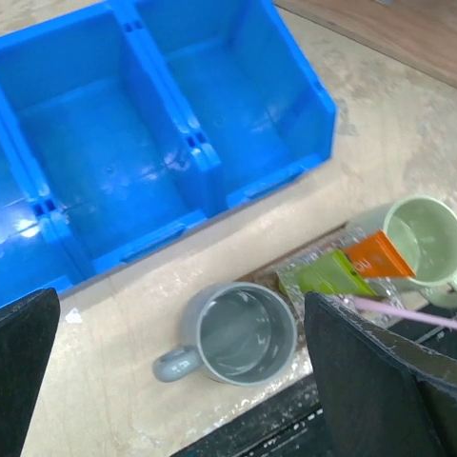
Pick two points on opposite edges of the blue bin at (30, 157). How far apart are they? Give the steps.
Actual span ~ 24.5 cm
Edges: (33, 27), (118, 265)
Apparent span = sqrt((118 - 33)**2 + (265 - 27)**2) = 253 px
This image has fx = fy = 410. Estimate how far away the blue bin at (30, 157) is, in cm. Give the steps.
Distance from the camera = focal length * actual span / apparent span = 410 * 24.5 / 253 = 39.7 cm
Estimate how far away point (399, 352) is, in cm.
8.8
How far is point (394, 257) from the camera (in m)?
0.33
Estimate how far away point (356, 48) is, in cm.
57.9
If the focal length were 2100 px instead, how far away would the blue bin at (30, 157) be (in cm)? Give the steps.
Distance from the camera = focal length * actual span / apparent span = 2100 * 24.5 / 253 = 203.4 cm
